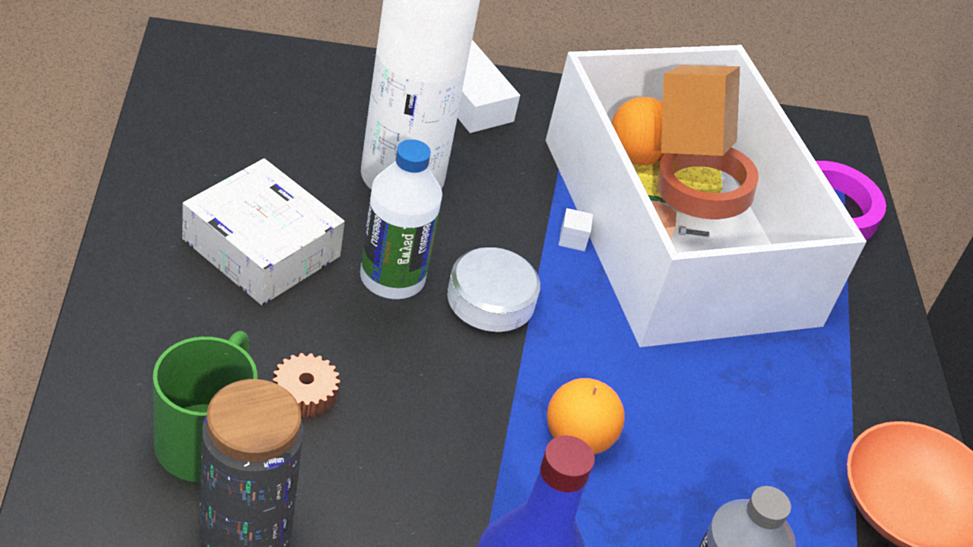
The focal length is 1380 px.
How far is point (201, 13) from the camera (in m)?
2.628
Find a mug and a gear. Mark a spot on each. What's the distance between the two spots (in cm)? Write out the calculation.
Mug: at (193, 390), depth ≈ 116.1 cm
Gear: at (309, 383), depth ≈ 120.9 cm
Offset in the image plane ≈ 9.2 cm
Depth offset = 120.9 - 116.1 = 4.8 cm
Straight-line distance = √(offset in the image plane² + depth offset²) = √(9.2² + 4.8²) = 10.4 cm
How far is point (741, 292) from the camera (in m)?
1.295
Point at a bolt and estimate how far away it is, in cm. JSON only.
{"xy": [692, 232], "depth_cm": 142.8}
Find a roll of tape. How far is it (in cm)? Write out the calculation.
Pixel: (706, 200)
Opposite edges: (658, 188), (757, 180)
Apparent span = √((757 - 658)² + (188 - 180)²) = 99 px
Real span ≈ 10.0 cm
Distance from the camera = focal length · real span / apparent span = 1380 · 10.0 / 99 = 139.4 cm
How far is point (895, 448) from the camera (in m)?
1.255
